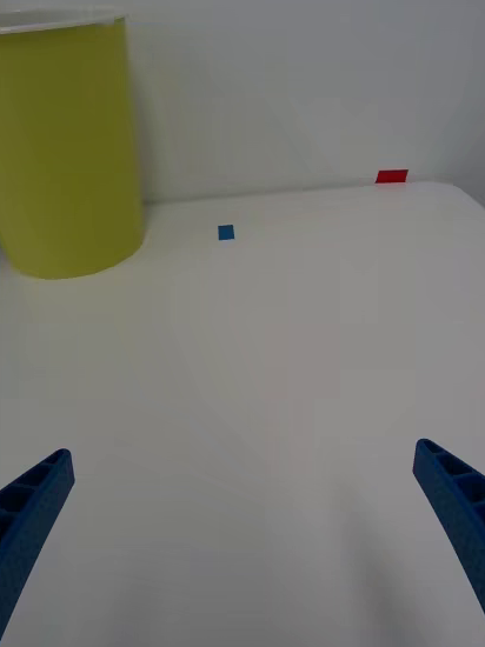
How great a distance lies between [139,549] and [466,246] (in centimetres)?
46.0

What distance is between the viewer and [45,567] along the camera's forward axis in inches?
10.03

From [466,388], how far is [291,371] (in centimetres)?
13.4

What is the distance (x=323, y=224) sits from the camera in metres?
0.58

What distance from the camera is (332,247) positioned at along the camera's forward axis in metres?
0.53

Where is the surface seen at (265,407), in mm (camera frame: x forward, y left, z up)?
(343, -17, -62)

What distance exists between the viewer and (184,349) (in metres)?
0.40

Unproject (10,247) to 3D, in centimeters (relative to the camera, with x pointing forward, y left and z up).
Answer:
(48.5, 24.5, 8.0)

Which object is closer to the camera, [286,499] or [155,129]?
[286,499]

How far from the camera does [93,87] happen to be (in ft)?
1.31

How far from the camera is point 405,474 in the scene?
29.3 centimetres

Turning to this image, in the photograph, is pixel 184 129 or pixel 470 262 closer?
pixel 470 262

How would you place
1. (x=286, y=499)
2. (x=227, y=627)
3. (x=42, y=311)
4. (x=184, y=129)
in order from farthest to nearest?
(x=184, y=129)
(x=42, y=311)
(x=286, y=499)
(x=227, y=627)

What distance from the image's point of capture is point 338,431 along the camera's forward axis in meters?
0.32

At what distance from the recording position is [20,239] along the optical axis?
0.47 metres

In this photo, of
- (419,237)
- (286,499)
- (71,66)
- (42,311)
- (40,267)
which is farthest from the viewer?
(419,237)

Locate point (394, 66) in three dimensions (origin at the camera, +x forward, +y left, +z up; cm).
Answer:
(56.6, -18.7, 31.7)

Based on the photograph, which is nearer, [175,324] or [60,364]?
[60,364]

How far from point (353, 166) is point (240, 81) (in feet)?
0.64

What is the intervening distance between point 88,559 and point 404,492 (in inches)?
7.50

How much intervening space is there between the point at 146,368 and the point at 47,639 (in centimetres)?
19.7

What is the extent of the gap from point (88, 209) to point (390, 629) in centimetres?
41.9

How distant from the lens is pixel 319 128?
0.61 metres
